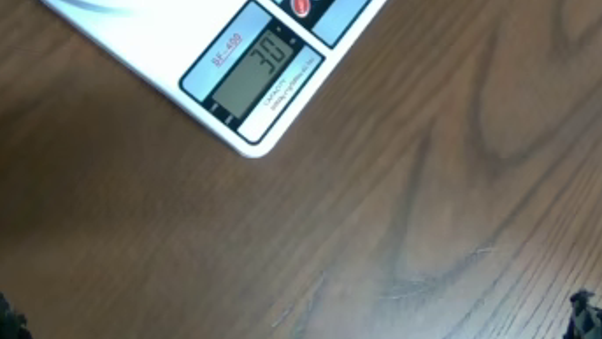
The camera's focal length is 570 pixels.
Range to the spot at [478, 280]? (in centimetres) 33.3 centimetres
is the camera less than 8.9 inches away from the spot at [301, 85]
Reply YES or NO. NO
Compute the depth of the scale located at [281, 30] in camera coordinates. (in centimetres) 32.3 centimetres
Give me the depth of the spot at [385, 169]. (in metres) 0.337 metres
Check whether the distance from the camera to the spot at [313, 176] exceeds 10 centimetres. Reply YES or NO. YES
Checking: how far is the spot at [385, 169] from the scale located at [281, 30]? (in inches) 4.0 inches
